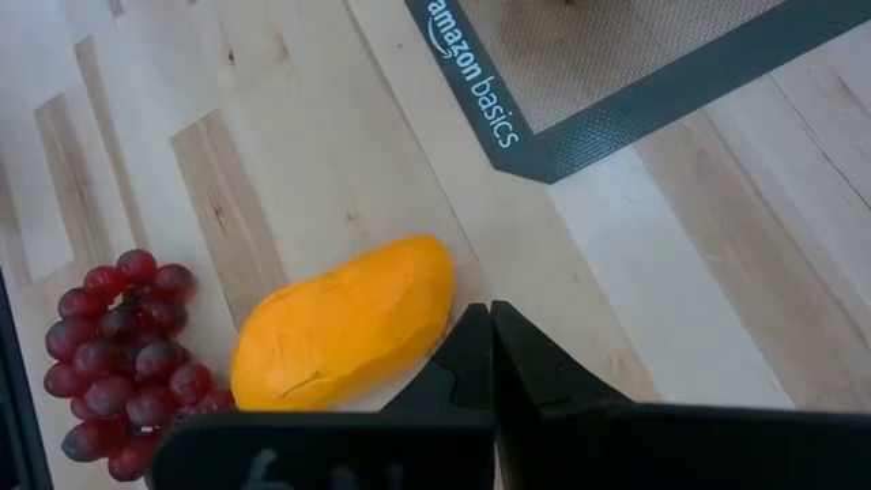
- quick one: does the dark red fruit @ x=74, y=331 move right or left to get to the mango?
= right
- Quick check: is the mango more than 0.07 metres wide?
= No
